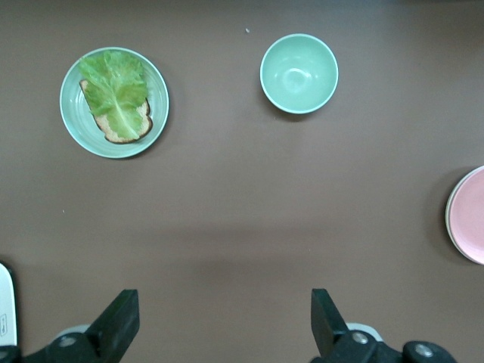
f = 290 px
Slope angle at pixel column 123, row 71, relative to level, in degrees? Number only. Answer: 11
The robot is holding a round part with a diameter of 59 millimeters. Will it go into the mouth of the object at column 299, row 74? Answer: yes
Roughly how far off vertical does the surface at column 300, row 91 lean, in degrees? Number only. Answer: 83
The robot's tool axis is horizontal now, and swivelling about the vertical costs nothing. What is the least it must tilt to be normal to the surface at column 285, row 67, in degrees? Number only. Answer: 72
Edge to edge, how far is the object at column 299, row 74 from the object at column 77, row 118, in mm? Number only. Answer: 173
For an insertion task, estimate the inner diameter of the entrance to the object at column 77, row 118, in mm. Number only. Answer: 191
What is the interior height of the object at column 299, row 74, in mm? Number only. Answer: 37
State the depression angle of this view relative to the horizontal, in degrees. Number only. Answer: 88
